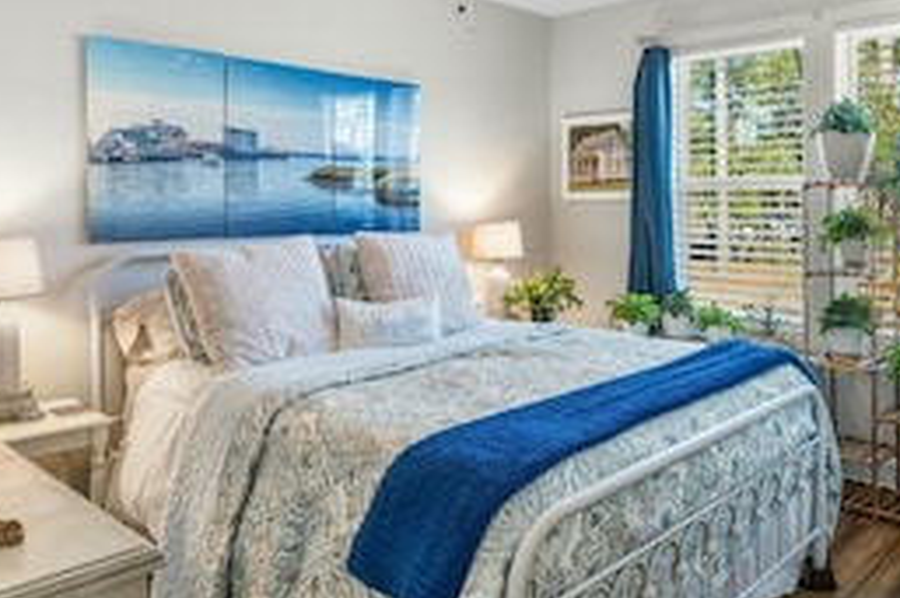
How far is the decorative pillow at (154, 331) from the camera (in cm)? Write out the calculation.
Edges: (135, 296), (157, 363)
Physical size ≈ 27.1 cm
Apparent size = √((157 - 135)² + (363 - 296)²) = 71 px
Focal length ≈ 830 px
Distance = focal length · physical size / apparent size = 830 · 27.1 / 71 = 316.8 cm
